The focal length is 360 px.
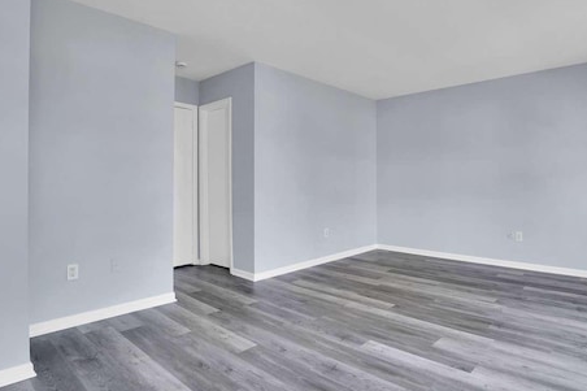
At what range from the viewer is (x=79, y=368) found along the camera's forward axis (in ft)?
8.12

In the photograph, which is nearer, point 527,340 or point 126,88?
point 527,340

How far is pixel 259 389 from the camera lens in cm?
213

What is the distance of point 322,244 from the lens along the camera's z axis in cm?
515

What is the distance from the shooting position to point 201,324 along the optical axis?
10.2 feet

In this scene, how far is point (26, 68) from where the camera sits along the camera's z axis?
236 cm

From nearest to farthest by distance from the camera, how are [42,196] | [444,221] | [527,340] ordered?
[527,340] → [42,196] → [444,221]

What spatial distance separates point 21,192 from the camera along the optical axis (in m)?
2.36

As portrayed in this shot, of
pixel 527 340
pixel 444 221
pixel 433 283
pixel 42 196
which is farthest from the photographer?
pixel 444 221

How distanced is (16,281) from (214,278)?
7.66ft

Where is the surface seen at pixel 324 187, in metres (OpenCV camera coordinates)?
(0.47, -0.12, 5.15)

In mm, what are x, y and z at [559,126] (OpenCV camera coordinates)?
(3348, -867, 4070)

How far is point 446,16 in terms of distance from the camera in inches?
113

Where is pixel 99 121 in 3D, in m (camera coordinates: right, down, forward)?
(-1.60, -0.63, 3.19)

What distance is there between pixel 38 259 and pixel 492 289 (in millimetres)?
4161

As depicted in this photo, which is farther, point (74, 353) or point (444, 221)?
point (444, 221)

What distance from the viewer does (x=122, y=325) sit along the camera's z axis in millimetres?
3144

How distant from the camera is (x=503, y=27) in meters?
3.04

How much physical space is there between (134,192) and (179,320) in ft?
3.92

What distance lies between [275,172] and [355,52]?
67.5 inches

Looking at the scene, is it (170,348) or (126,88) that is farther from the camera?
(126,88)

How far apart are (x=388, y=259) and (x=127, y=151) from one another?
3.74 m

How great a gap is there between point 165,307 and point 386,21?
10.9 ft
